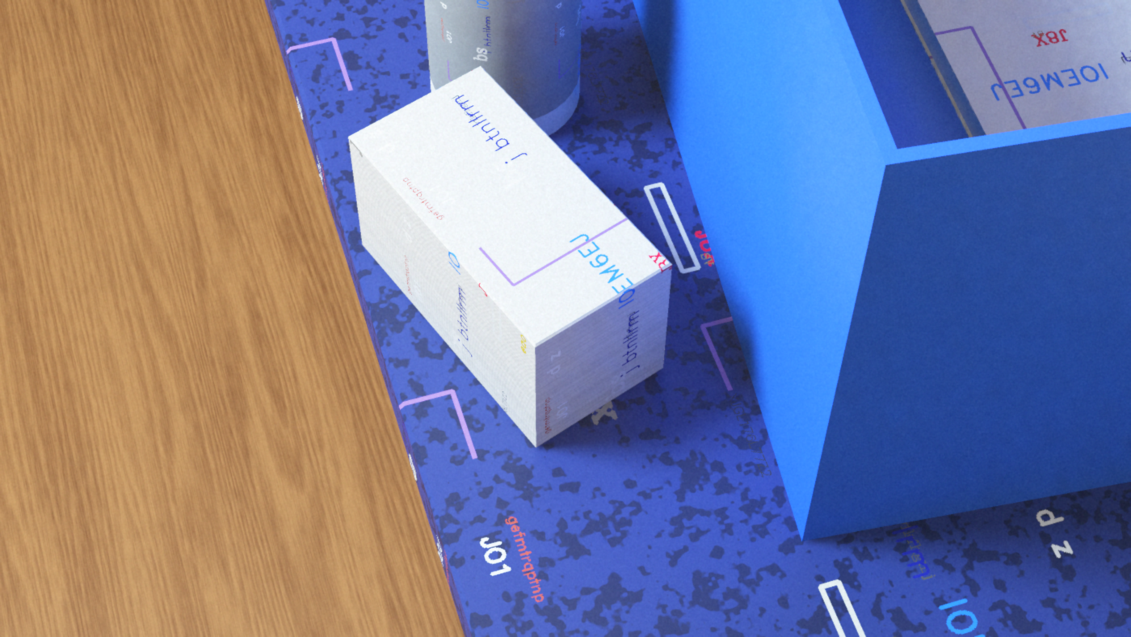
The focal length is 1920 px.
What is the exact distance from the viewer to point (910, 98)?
847 millimetres

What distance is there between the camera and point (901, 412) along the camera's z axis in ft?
2.163

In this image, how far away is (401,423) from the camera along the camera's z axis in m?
0.766

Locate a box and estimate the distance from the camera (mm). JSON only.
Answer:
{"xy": [511, 254], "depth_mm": 712}

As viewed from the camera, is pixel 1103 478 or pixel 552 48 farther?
pixel 552 48

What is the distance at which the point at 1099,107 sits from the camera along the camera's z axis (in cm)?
82.3

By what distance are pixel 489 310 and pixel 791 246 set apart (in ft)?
0.383

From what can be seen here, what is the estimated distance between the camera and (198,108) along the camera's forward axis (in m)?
2.077

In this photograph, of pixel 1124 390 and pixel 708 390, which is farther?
pixel 708 390

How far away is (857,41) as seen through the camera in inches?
34.12

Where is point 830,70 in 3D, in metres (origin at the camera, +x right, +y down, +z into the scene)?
(0.080, -0.075, 0.582)

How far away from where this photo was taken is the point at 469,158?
738mm

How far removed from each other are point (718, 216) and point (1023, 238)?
8.05 inches

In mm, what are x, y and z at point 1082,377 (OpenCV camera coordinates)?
(179, 20, 665)

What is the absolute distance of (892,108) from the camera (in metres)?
0.844

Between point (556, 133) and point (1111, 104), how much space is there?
0.783 feet

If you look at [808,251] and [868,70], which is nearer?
[808,251]

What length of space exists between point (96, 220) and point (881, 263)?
1.523 meters
